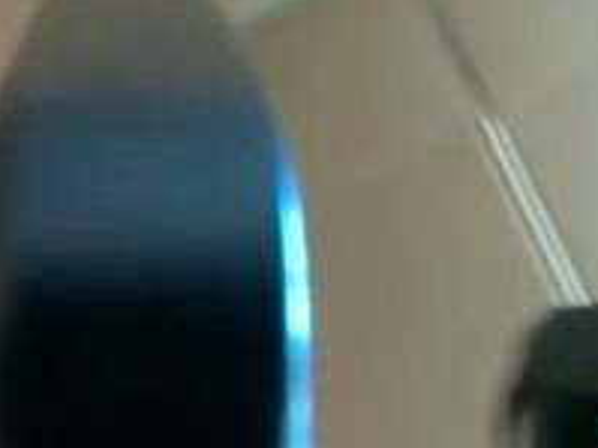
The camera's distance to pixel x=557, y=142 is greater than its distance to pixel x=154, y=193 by 101.3 centimeters.
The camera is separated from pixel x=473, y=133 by 107.6 centimeters.
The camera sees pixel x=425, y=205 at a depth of 108.2 centimeters.
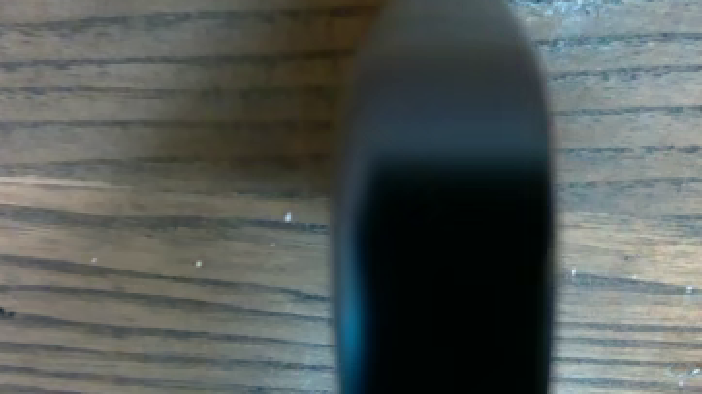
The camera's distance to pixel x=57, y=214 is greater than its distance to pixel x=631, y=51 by 2.1 centimeters.
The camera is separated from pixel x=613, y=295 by 11.8 centimeters.
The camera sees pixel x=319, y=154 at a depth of 11.6 centimeters.
